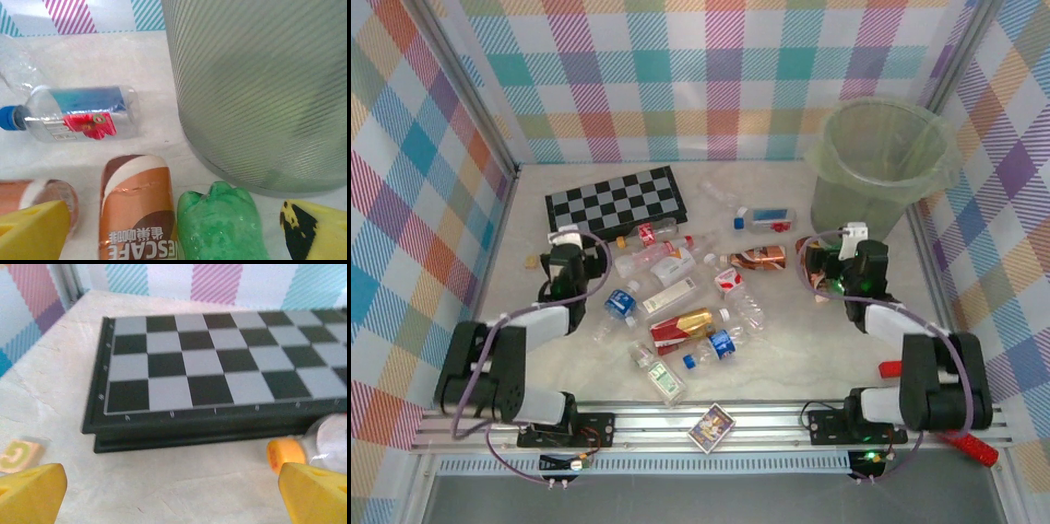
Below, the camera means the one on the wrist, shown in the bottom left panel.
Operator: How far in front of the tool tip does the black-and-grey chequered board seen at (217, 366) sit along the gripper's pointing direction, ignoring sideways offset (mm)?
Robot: 154 mm
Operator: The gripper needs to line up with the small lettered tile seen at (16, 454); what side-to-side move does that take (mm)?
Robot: left 144 mm
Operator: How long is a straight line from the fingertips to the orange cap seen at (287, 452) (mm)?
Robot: 116 mm
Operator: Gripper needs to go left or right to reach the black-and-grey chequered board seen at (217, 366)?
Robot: right
